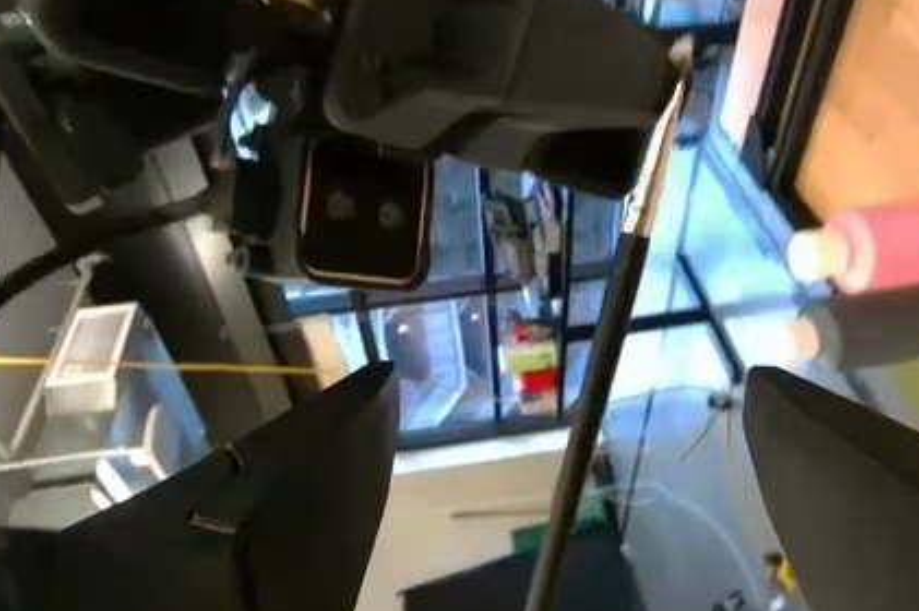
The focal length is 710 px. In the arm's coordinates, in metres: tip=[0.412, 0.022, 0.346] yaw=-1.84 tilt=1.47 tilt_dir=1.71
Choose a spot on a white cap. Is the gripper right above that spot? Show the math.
White cap: at (819, 252)
Going straight down, the gripper lands: right of the picture
Offset right in the picture ~ -0.209 m
Offset up in the picture ~ -0.176 m
Picture right, in the arm's axes = (cos(yaw), sin(yaw)) = (cos(-1.84), sin(-1.84)) = (-0.266, -0.964)
Picture up, in the arm's axes = (-sin(yaw), cos(yaw)) = (0.964, -0.266)
Move = offset right * picture right + offset up * picture up = -0.209 * (-0.266, -0.964) + (-0.176) * (0.964, -0.266) = (-0.114, 0.248) m
New position = tip + move = (0.412, 0.022) + (-0.114, 0.248) = (0.298, 0.270) m
Length of the move = sqrt((-0.114)**2 + 0.248**2) = 0.273 m
Lined up (within 0.02 m)? 0.273 >= 0.02, so no
